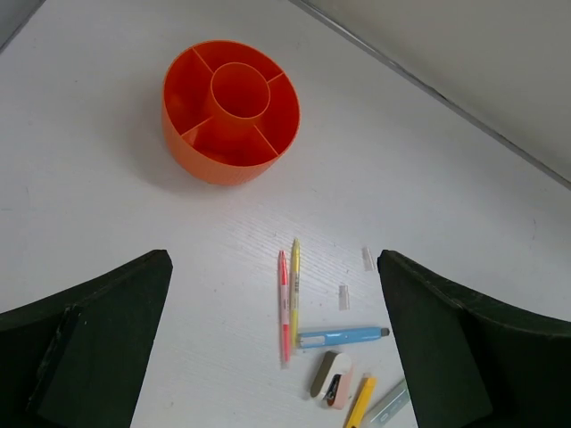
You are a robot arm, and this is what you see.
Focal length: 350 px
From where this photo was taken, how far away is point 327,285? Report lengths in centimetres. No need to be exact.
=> 47 centimetres from the camera.
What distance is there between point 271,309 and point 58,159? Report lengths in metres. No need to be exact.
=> Somewhere around 0.30 metres.
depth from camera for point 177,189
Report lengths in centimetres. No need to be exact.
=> Approximately 42 centimetres.
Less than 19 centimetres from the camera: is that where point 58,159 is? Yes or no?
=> no
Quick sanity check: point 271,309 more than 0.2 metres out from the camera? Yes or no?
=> yes
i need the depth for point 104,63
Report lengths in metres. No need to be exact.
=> Somewhere near 0.42 metres.
